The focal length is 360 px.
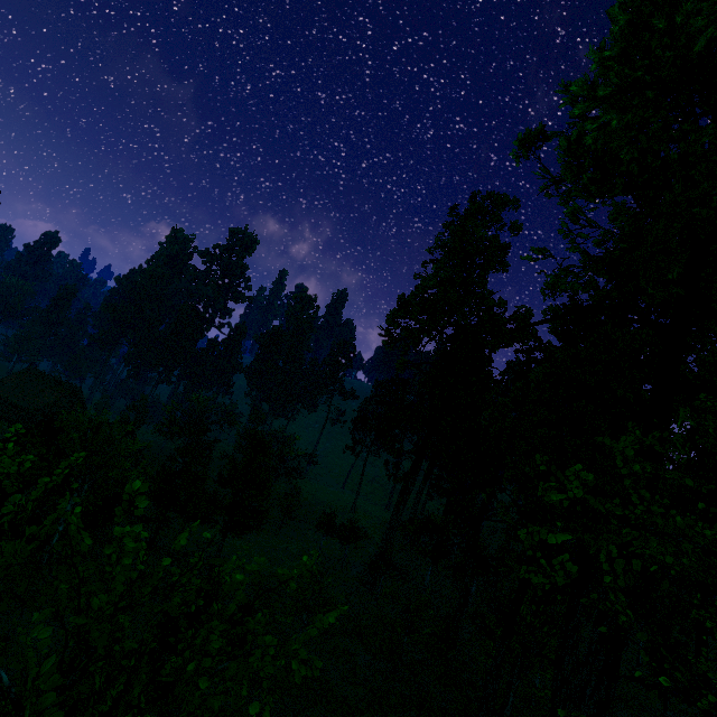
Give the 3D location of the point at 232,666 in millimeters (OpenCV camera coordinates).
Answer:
(-1538, 3753, 4375)

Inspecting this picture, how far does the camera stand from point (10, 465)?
4.51 metres

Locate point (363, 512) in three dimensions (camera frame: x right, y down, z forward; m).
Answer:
(0.85, 26.12, 60.78)

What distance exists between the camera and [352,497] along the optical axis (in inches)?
2734

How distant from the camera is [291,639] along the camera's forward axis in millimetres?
4840

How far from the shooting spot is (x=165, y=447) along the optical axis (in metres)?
69.7

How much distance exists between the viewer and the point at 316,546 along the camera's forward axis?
44469 mm

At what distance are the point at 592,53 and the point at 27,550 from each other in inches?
502

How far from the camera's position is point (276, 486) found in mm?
62531

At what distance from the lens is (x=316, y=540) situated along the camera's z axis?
4791 cm

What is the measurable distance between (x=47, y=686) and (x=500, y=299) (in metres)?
45.9

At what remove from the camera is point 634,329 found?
19.0 m

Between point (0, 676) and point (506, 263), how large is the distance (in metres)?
59.7

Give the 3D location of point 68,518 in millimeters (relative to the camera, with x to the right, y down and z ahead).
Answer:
(-3014, 1661, 3730)

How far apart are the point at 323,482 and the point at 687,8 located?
74875 mm

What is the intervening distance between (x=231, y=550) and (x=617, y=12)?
4261 centimetres

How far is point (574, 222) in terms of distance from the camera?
11547 millimetres
